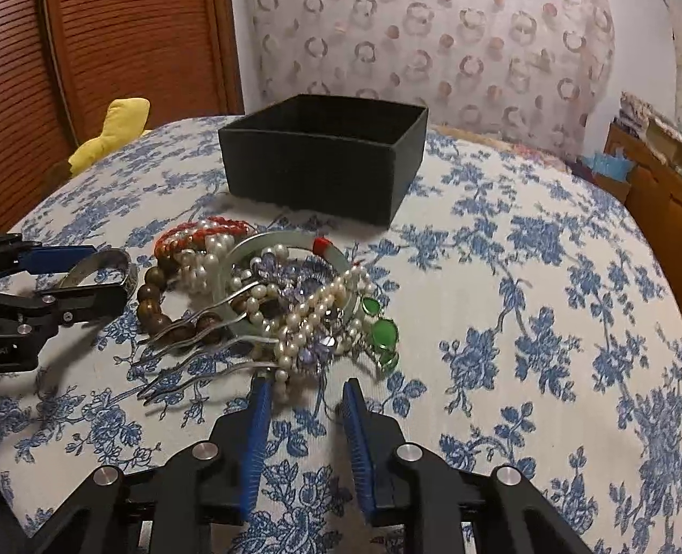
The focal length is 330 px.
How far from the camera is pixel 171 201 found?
249 mm

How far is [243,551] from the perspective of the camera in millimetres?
80

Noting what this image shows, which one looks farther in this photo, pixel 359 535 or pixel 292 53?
pixel 292 53

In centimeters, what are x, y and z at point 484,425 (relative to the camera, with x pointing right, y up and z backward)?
(6.1, -5.9, -11.8)

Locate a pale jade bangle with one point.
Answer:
(287,241)

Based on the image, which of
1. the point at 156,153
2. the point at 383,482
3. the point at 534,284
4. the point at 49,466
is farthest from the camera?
the point at 156,153

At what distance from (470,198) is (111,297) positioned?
0.868 feet

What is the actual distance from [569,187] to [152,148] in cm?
51.8

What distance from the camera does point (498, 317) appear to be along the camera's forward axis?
161mm

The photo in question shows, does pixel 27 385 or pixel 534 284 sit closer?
pixel 27 385

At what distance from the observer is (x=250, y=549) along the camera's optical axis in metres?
0.081

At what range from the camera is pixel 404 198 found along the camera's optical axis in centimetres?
24.7

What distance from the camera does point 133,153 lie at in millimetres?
365

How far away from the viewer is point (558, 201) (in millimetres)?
270

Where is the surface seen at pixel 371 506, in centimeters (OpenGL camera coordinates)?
(0.8, -4.8, -5.8)

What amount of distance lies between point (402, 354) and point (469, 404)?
0.125 ft

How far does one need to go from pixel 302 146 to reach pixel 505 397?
177 mm

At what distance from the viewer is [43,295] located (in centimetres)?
10.7
